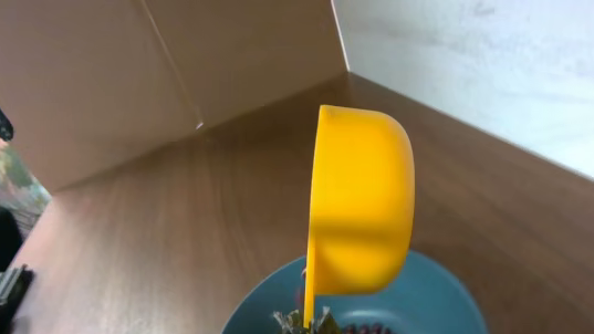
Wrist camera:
<question>How long is the yellow scoop in reality?
A. 2.2 inches
B. 7.9 inches
C. 4.2 inches
D. 1.2 inches</question>
<answer>A. 2.2 inches</answer>
<question>How wide must the gripper open to fit around the yellow scoop?
A. 3.3 inches
B. 5.6 inches
C. 1.9 inches
D. 1.1 inches</question>
<answer>D. 1.1 inches</answer>
<question>What depth does the camera see the bowl at?
A. 10.0 inches
B. 5.9 inches
C. 2.1 inches
D. 3.5 inches</question>
<answer>A. 10.0 inches</answer>
